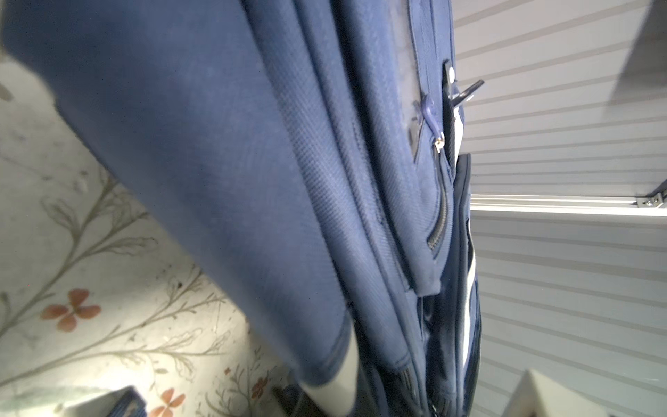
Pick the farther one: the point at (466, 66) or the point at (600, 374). point at (600, 374)
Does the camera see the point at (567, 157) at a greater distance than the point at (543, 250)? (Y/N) N.
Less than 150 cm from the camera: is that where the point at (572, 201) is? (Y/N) Y.
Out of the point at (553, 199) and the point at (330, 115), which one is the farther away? point at (553, 199)
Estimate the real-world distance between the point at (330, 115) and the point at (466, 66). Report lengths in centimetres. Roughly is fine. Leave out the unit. 50
